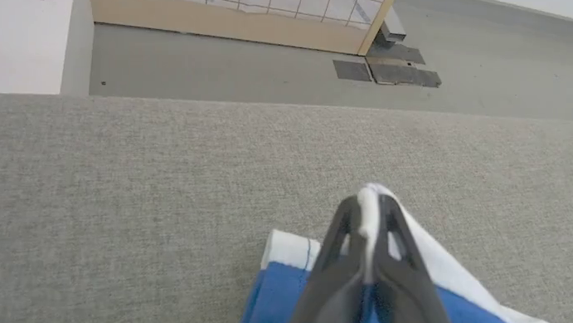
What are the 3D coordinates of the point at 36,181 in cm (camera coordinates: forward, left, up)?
(16.0, 8.9, -0.7)

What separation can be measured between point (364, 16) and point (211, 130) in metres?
0.61

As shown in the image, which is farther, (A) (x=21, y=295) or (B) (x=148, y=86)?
(B) (x=148, y=86)

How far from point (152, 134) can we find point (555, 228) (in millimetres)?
217

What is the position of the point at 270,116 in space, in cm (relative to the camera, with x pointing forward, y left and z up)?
(21.0, 0.7, 2.3)

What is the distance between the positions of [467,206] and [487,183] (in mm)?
27

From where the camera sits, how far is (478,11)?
1042mm

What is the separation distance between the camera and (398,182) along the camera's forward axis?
20.1 centimetres

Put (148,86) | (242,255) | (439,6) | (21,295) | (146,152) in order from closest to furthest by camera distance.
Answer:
(21,295), (242,255), (146,152), (148,86), (439,6)

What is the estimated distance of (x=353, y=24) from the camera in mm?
735

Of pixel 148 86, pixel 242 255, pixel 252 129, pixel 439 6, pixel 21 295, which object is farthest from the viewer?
pixel 439 6

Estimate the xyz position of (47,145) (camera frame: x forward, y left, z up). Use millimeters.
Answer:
(171, 91, 6)

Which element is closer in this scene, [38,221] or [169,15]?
[38,221]

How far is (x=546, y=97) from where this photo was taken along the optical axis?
3.053ft

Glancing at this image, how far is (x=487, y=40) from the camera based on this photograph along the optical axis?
3.233ft

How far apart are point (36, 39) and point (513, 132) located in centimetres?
47.0

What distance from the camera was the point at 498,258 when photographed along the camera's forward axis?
0.18m

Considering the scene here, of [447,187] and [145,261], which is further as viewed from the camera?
[447,187]

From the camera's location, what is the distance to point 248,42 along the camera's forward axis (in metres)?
0.74

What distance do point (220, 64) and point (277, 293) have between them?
615mm

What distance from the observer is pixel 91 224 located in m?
0.15

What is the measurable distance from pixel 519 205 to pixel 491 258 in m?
0.05

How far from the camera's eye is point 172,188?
0.558 ft
